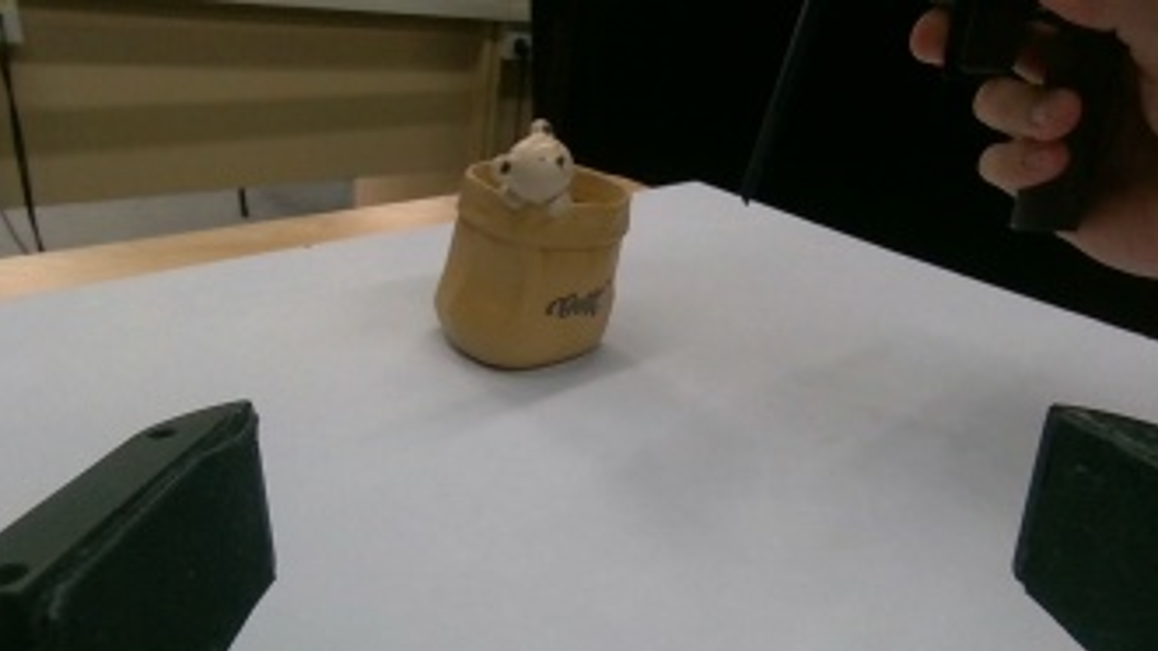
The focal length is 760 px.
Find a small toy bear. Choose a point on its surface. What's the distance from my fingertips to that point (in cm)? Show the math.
Where the fingertips would meet: pixel (630, 433), depth ≈ 11.2 cm
Small toy bear: pixel (533, 166), depth ≈ 29.5 cm
Forward = object depth - fingertip depth = 29.5 - 11.2 = 18.3 cm
Right of the fingertips ≈ -2.1 cm
Down from the fingertips ≈ -10.1 cm
Distance = sqrt(forward^2 + right^2 + down^2) = sqrt(18.3^2 + (-2.1)^2 + (-10.1)^2) = 21.0 cm
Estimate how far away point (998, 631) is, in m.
0.248
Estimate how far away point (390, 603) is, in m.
0.221
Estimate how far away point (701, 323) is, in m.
0.427
